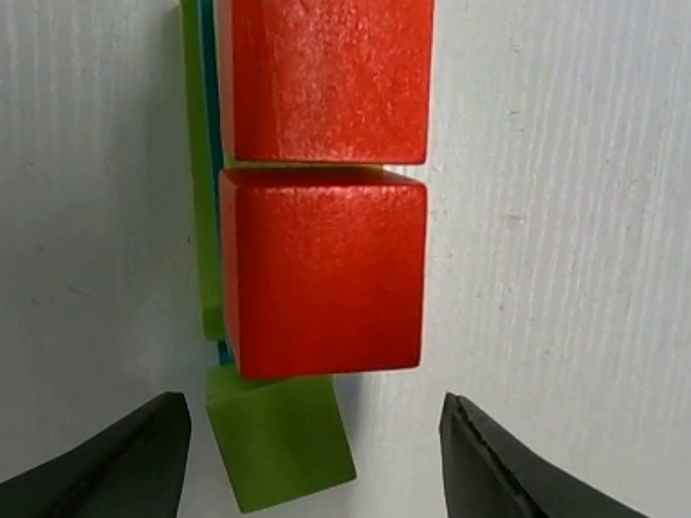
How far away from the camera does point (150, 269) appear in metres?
0.174

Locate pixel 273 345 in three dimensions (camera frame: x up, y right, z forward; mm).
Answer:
(-11, -9, 90)

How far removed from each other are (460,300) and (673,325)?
0.224 ft

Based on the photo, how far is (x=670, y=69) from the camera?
0.197 m

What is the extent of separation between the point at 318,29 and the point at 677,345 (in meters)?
0.171

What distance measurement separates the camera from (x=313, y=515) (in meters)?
0.191

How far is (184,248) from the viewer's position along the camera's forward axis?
0.175 m

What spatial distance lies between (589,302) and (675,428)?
53mm

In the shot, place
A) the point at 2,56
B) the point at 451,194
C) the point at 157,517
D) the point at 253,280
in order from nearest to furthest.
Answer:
the point at 253,280, the point at 157,517, the point at 2,56, the point at 451,194

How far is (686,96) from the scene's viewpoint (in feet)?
0.654

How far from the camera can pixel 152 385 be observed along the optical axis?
0.177 m

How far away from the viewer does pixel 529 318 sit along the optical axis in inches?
7.79

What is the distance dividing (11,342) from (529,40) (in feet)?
0.492

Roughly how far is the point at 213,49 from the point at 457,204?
83 mm

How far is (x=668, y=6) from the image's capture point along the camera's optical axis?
195mm

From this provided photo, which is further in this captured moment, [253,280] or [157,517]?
[157,517]

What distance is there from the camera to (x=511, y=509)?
0.088 metres

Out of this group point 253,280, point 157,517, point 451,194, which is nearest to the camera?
point 253,280

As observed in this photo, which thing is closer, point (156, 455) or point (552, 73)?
point (156, 455)

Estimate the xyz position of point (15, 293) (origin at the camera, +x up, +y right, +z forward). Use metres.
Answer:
(-0.008, -0.079, 0.168)

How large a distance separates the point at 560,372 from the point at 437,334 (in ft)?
0.131

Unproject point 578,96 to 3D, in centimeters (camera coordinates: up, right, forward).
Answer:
(4.3, 6.2, 19.3)

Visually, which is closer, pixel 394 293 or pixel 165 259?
pixel 394 293
